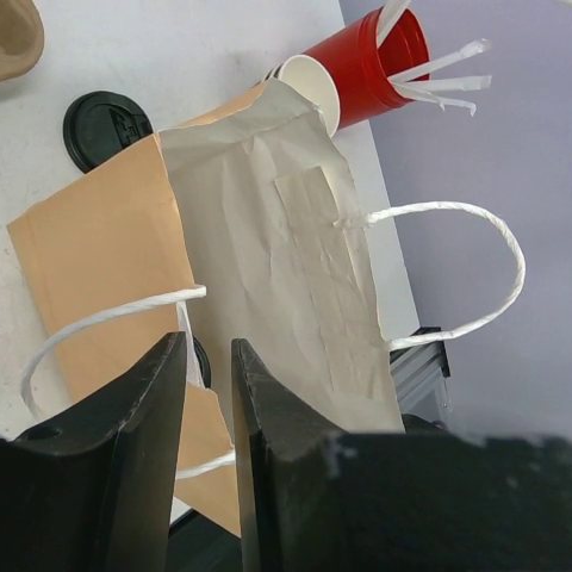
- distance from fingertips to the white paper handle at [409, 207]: 7in.
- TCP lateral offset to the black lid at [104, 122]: Left: 4in.
